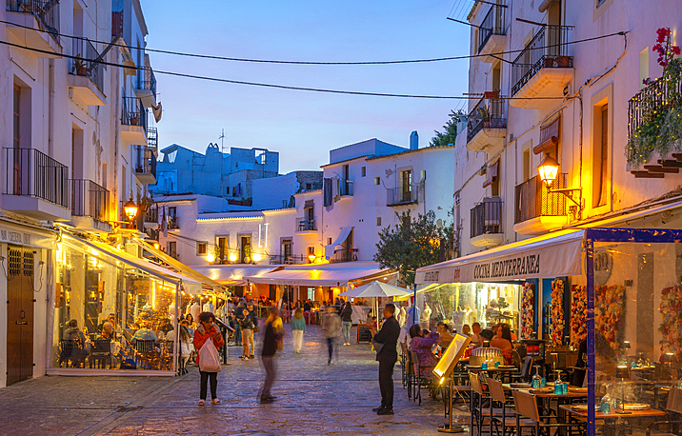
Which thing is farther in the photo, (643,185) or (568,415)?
(643,185)

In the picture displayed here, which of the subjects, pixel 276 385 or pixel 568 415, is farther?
pixel 276 385

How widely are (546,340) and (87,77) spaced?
11.9 meters

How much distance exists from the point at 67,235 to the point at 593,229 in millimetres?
13069

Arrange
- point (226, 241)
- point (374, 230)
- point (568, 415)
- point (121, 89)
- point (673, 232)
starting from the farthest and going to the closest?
point (226, 241) > point (374, 230) > point (121, 89) > point (568, 415) > point (673, 232)

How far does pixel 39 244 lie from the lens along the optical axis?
615 inches

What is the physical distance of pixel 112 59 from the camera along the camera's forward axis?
2415 centimetres

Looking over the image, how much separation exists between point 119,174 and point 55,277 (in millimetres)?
8998

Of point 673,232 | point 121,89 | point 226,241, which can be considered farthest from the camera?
point 226,241

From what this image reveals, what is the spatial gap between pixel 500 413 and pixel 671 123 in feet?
13.7

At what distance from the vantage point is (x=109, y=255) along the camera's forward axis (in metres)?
16.1

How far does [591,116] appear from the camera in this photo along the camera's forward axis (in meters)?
14.3

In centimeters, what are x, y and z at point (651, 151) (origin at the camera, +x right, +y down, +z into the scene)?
(411, -88, 1007)

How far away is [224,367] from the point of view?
62.7ft

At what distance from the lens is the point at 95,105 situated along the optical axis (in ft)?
67.8

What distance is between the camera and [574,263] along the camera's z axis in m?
6.66

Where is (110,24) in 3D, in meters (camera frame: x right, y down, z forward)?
(-6.97, -5.88, 23.79)

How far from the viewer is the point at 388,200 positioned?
1680 inches

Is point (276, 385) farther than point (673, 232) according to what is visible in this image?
Yes

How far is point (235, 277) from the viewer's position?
113 ft

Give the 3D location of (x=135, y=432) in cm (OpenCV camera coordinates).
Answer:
(-261, 273, 988)

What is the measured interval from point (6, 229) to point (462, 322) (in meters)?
11.4

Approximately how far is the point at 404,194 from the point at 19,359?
2817 cm
